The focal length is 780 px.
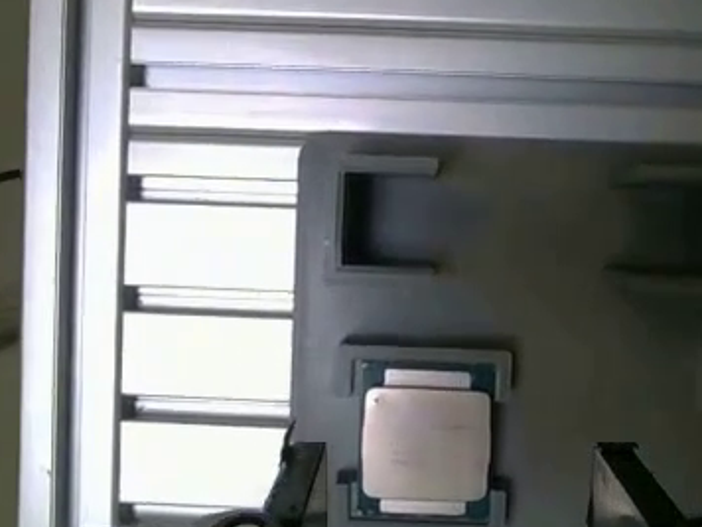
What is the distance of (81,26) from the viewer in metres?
0.284

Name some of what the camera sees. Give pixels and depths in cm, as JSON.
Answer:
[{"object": "cpu", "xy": [428, 443], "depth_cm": 26.0}]

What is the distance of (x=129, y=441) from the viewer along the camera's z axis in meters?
0.291

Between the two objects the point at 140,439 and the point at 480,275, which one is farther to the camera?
the point at 140,439

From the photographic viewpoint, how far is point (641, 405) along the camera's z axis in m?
0.268

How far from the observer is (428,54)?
10.68 inches

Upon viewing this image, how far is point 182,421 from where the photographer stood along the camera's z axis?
0.951 ft

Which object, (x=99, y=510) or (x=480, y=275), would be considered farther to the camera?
(x=99, y=510)

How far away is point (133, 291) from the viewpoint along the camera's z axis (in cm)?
28.8

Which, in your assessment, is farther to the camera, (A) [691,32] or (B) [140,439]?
(B) [140,439]

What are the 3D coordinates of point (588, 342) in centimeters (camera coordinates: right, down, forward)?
(8.3, 2.7, 26.8)

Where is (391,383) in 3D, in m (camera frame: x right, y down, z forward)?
(0.014, 0.040, 0.261)

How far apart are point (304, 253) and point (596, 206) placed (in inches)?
4.03

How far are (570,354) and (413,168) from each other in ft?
0.300

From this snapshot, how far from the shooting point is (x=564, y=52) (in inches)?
10.52

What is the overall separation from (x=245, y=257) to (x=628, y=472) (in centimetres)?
17.5

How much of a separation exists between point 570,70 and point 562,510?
155mm

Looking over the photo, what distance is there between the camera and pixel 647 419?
26.8 centimetres
